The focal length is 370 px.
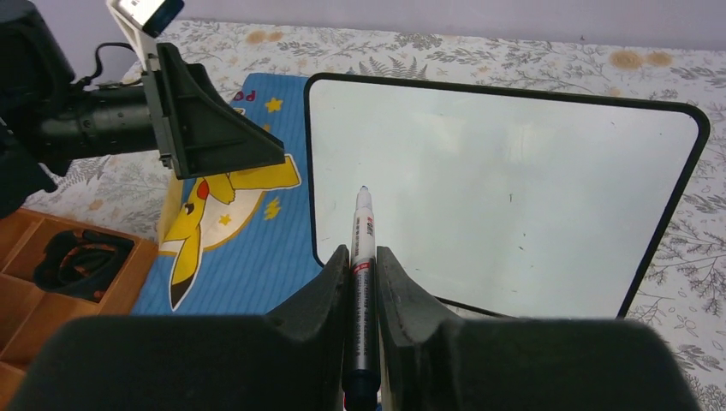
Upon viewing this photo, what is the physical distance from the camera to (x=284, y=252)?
0.449 m

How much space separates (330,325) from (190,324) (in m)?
0.044

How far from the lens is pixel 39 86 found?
0.907 ft

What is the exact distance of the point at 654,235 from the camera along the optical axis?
27.2cm

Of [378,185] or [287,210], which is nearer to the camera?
[378,185]

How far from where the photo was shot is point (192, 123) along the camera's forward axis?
295 millimetres

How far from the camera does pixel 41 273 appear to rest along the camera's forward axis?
1.396 ft

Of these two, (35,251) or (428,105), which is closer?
(428,105)

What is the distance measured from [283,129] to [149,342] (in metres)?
0.542

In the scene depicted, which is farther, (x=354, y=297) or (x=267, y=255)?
(x=267, y=255)

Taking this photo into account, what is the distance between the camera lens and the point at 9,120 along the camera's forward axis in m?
0.285

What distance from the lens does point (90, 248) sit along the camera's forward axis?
0.444m

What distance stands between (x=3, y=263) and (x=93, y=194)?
0.143m

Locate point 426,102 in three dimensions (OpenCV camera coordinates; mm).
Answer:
(48, -86, 295)

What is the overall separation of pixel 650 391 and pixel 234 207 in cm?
50.8

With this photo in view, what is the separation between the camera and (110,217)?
54.4cm

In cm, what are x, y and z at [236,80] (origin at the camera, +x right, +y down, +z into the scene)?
(-22.7, -22.5, 64.5)

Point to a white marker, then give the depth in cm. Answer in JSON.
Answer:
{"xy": [364, 227], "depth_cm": 16.3}
